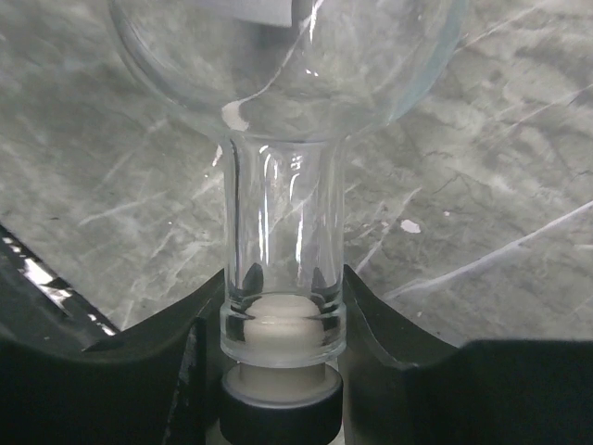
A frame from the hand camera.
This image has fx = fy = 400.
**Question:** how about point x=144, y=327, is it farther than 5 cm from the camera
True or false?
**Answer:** true

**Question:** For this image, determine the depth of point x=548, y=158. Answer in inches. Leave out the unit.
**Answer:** 6.0

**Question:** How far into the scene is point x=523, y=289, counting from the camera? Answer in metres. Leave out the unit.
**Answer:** 0.160

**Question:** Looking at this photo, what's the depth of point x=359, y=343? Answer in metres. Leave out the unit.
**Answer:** 0.078

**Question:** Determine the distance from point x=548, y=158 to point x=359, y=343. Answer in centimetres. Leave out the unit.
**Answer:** 12.1

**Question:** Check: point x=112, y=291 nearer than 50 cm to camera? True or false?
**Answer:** true

